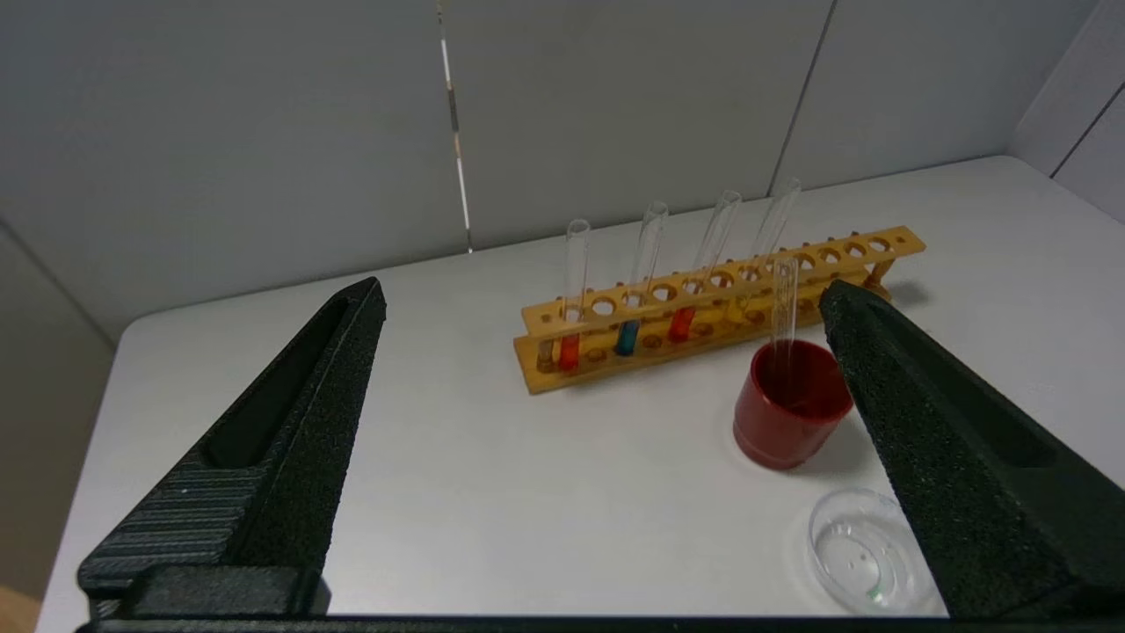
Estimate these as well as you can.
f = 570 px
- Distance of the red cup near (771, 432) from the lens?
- Somewhere near 44.6 centimeters.
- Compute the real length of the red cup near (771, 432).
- It's about 10.8 centimeters long.
